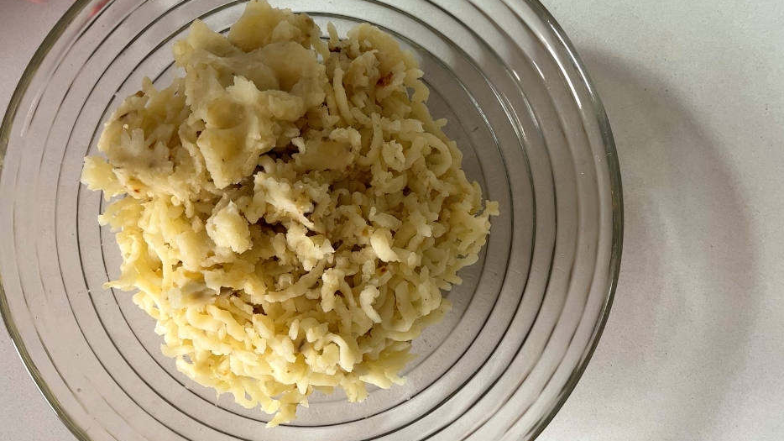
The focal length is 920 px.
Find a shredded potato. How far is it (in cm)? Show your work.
Pixel: (287, 209)
Edge pixels: (233, 28), (351, 400)
Span in the image = √((351 - 233)² + (400 - 28)²) = 390 px
Real span ≈ 13.5 cm
Distance from the camera = focal length · real span / span in the image = 920 · 13.5 / 390 = 31.8 cm
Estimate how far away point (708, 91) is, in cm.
39.8
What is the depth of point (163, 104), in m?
0.32
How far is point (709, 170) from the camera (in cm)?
39.7
